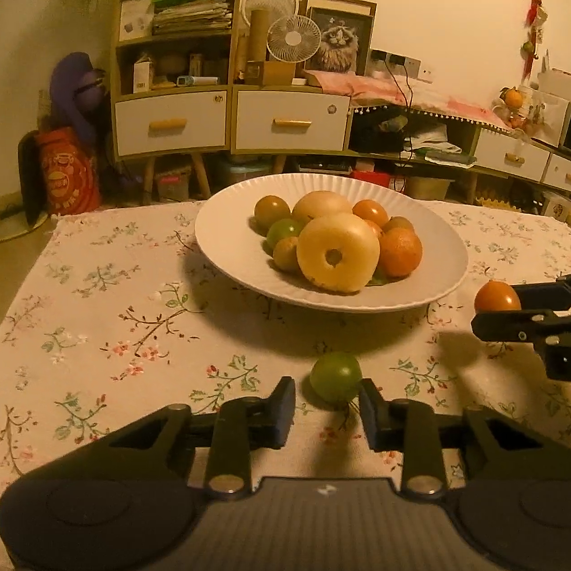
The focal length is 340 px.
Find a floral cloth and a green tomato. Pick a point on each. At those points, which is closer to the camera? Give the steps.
Floral cloth: at (122, 322), depth ≈ 19.3 cm
Green tomato: at (335, 375), depth ≈ 15.5 cm
Compare the depths: 15.5 < 19.3
Closer to the camera: green tomato
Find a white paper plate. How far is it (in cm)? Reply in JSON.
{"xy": [227, 239], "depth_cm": 23.7}
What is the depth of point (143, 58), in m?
0.71
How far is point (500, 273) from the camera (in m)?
0.31
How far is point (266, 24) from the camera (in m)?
0.81
